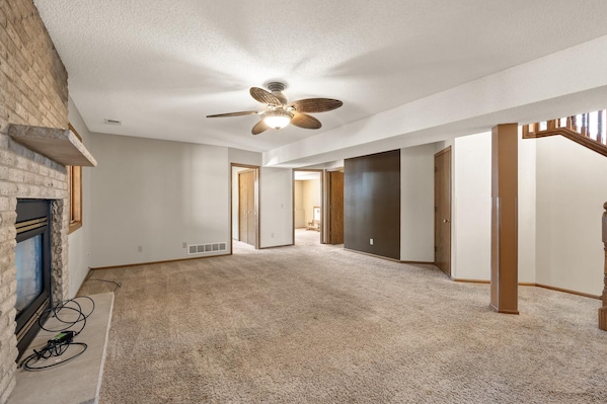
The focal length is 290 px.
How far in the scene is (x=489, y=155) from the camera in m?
4.21

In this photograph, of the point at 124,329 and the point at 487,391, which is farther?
the point at 124,329

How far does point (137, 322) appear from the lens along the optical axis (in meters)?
2.93

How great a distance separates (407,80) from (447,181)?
2456mm

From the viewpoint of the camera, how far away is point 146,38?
7.16 feet

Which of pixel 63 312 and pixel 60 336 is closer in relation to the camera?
pixel 60 336

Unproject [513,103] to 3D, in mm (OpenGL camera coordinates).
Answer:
(1935, 905, -2655)

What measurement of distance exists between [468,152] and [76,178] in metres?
5.72

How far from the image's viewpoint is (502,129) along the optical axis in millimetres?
3205

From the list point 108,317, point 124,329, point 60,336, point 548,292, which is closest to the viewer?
point 60,336

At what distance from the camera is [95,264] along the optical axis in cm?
513

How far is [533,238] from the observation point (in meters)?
4.20

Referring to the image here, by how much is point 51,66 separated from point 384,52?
8.59 feet

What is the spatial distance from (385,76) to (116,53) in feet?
7.92

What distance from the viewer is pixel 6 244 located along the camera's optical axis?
4.57 feet

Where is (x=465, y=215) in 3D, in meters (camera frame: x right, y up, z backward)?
(2.48, -0.20, -4.39)

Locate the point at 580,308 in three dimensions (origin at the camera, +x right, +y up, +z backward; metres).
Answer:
(3.22, -1.24, -3.34)

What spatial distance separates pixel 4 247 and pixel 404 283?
14.2ft

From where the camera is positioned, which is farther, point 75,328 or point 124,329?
point 124,329

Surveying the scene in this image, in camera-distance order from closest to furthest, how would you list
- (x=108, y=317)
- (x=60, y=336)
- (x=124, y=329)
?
(x=60, y=336), (x=108, y=317), (x=124, y=329)

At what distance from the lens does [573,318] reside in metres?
3.05

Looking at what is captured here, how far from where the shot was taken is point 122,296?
12.2ft

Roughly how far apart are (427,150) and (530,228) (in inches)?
84.4
